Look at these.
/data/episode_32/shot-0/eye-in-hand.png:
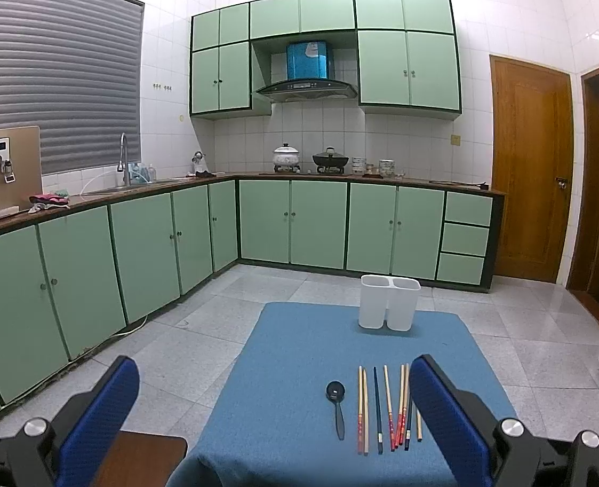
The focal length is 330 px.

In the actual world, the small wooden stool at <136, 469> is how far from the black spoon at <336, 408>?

0.55 m

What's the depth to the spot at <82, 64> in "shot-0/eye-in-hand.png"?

1.60 m

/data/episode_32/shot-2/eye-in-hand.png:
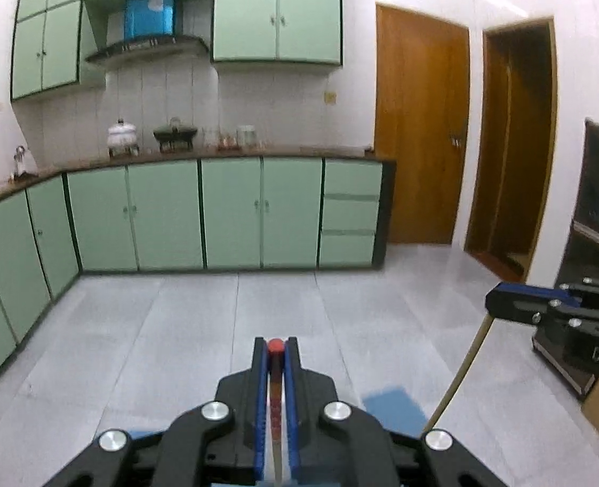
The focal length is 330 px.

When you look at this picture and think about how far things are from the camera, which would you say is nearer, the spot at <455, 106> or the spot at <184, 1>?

the spot at <184, 1>

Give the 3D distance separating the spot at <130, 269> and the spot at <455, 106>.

2.91 m

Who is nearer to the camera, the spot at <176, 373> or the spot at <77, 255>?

the spot at <176, 373>

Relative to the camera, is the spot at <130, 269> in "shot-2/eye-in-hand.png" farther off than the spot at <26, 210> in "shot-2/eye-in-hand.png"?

yes

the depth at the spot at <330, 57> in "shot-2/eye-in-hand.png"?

1.80 m

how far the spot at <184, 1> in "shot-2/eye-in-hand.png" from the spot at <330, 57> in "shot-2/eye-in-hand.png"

1.24 m

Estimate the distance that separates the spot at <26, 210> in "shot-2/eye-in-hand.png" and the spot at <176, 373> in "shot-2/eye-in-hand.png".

1.23 m

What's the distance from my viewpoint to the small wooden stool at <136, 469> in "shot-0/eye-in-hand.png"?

0.60 m

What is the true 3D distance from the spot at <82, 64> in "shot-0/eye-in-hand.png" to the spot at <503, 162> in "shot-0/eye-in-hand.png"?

3.42 m

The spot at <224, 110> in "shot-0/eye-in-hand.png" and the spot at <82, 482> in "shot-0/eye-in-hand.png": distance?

3.01 m

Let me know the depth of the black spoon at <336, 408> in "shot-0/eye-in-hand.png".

0.53 m

